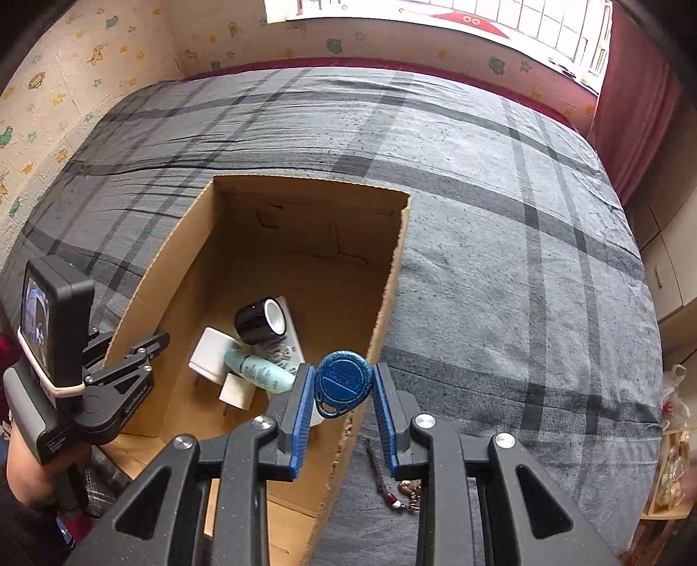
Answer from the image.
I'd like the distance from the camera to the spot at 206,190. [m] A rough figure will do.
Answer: About 0.25 m from the camera.
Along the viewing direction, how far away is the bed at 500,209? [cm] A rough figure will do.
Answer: About 36 cm.
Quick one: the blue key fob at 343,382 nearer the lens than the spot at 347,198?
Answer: Yes.
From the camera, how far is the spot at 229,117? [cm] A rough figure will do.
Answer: That's 53 cm.
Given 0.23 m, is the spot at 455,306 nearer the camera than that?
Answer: No.
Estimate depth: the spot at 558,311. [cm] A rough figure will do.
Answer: Maybe 28 cm.
